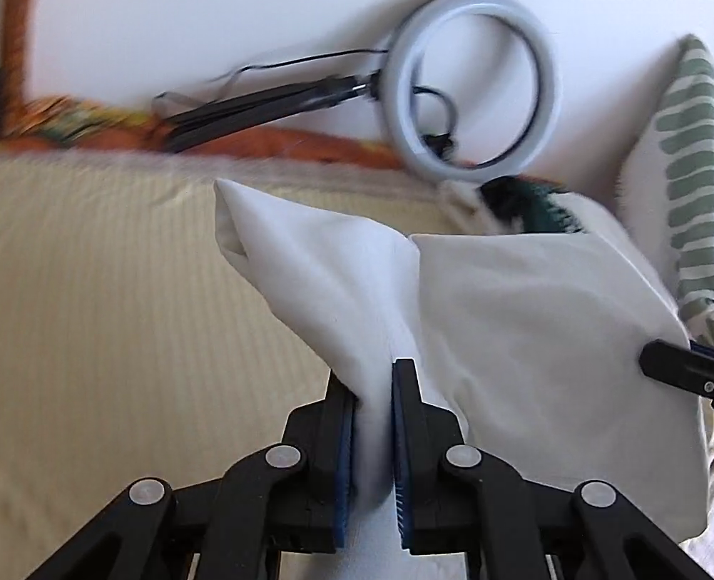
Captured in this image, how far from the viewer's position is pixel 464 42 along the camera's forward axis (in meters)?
0.448

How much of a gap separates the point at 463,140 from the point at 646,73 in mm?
402

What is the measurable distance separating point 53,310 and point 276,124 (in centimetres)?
33.0

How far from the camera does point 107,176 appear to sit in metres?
0.314

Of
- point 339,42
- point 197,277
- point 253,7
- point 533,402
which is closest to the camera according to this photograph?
point 533,402

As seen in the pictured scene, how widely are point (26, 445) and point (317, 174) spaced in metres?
0.352

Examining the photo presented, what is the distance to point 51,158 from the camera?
30.1 centimetres

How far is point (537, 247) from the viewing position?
0.212m

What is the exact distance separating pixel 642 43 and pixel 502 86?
302mm

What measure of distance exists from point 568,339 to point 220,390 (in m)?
0.187

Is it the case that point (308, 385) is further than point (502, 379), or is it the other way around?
point (308, 385)

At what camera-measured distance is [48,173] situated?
29.1 cm

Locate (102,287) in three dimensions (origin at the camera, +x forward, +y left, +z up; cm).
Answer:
(25.3, 16.7, -0.1)

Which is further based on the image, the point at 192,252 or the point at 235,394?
the point at 192,252

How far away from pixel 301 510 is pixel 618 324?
17.4 centimetres

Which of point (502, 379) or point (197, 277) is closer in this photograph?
point (502, 379)

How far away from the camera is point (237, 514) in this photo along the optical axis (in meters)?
0.065

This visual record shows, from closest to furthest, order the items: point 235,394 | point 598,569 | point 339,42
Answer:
point 598,569 → point 235,394 → point 339,42

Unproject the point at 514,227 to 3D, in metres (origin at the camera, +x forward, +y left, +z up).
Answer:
(0.382, -0.145, 0.056)

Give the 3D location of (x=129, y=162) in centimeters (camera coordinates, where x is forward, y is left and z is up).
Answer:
(33.7, 20.2, 10.9)

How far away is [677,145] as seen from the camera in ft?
1.934

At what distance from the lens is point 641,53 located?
0.535 metres

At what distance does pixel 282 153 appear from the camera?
436mm
